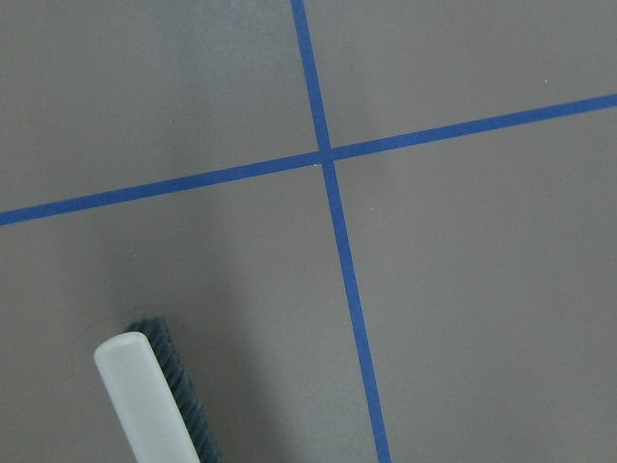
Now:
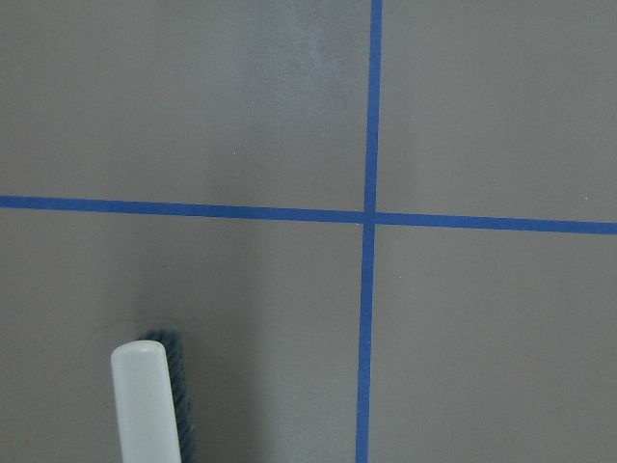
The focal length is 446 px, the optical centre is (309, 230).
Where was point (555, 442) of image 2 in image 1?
[559, 334]
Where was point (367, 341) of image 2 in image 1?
[353, 281]
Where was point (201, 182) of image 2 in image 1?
[144, 160]
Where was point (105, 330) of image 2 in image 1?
[88, 332]
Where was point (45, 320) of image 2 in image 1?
[25, 337]
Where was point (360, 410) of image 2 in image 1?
[360, 349]
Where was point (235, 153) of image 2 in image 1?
[171, 121]
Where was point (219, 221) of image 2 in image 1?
[173, 196]
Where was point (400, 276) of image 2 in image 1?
[371, 208]
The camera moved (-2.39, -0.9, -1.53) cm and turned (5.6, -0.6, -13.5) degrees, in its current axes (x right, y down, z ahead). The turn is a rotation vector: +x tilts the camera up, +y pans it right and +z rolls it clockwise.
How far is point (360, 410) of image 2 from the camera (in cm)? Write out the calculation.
Match in image 1: (360, 349)
Lens distortion: small
With the camera's turn undone = (360, 349) rotated by (-5.6, 0.6, 13.5) degrees = (331, 406)
Shift in x = 331 - 360 = -29 px
Pixels from centre = 331 - 309 = 22 px
Depth = (focal length * move right - pixels from centre * move ahead) / shift = (446 * (-2.39) - 22 * (-1.53)) / (-29) = (-1065.94 - (-33.66)) / (-29) = -1032.28 / (-29) = 35.6 cm
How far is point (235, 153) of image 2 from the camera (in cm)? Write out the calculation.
Match in image 1: (171, 121)
Lens distortion: small
With the camera's turn undone = (171, 121) rotated by (-5.6, 0.6, 13.5) degrees = (202, 138)
Shift in x = 202 - 235 = -33 px
Pixels from centre = 202 - 309 = -107 px
Depth = (focal length * move right - pixels from centre * move ahead) / shift = (446 * (-2.39) - (-107) * (-1.53)) / (-33) = (-1065.94 - 163.71) / (-33) = -1229.65 / (-33) = 37.3 cm
